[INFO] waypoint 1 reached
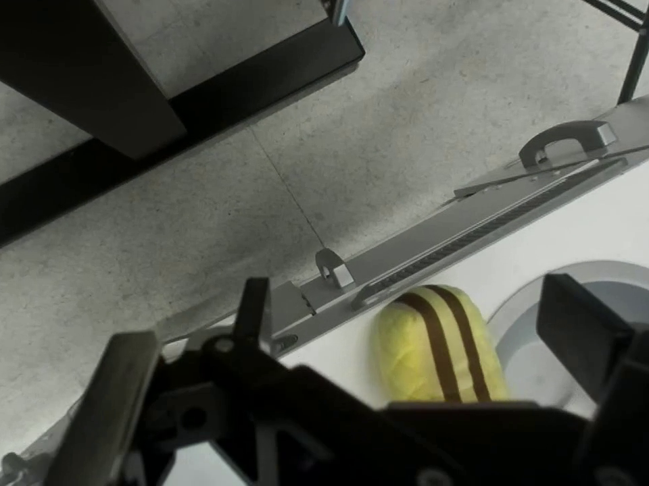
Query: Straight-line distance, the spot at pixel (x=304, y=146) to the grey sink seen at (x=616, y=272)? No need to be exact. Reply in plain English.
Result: The distance from the spot at pixel (x=304, y=146) to the grey sink seen at (x=616, y=272) is 52 cm.
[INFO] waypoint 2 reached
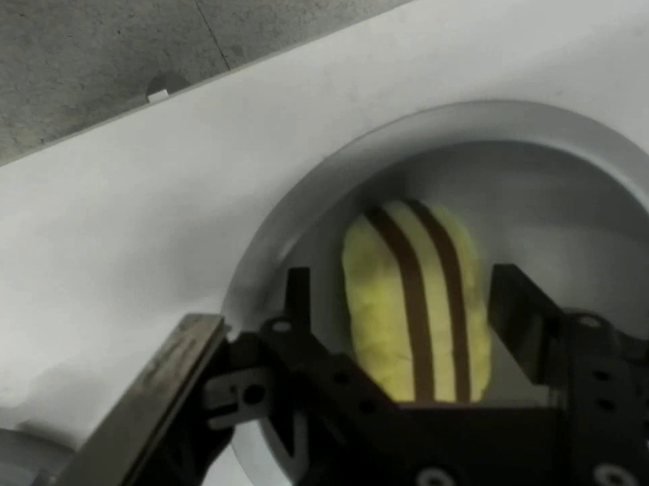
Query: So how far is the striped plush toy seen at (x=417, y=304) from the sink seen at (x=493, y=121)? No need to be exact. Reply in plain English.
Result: The straight-line distance between the striped plush toy seen at (x=417, y=304) and the sink seen at (x=493, y=121) is 6 cm.
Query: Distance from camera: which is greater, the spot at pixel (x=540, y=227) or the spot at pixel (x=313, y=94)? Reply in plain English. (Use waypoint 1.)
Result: Looking at the spot at pixel (x=540, y=227) and the spot at pixel (x=313, y=94), the one further back is the spot at pixel (x=313, y=94).
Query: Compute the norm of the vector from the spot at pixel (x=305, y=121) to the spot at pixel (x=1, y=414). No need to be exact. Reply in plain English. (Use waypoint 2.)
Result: In the real scene, the spot at pixel (x=305, y=121) and the spot at pixel (x=1, y=414) are separated by 14 cm, point to point.
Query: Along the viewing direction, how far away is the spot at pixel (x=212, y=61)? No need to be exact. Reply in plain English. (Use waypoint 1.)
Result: The range from the camera to the spot at pixel (x=212, y=61) is 71 cm.
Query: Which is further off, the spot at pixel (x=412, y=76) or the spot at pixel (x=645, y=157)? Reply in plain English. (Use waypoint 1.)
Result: Given the spot at pixel (x=412, y=76) and the spot at pixel (x=645, y=157), the farther one from the lens is the spot at pixel (x=412, y=76).
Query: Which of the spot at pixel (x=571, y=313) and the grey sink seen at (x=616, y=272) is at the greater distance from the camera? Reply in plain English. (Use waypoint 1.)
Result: Comparing the grey sink seen at (x=616, y=272) and the spot at pixel (x=571, y=313), the more distant object is the grey sink seen at (x=616, y=272).
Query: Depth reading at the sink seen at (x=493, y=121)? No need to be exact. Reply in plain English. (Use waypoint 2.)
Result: Seen from the camera, the sink seen at (x=493, y=121) lies at a depth of 15 cm.
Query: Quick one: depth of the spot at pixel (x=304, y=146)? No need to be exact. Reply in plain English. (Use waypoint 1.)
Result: The spot at pixel (x=304, y=146) sits 73 cm from the camera.
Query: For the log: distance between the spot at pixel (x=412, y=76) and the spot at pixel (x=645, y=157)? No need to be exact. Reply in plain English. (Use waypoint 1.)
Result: The straight-line distance between the spot at pixel (x=412, y=76) and the spot at pixel (x=645, y=157) is 50 cm.
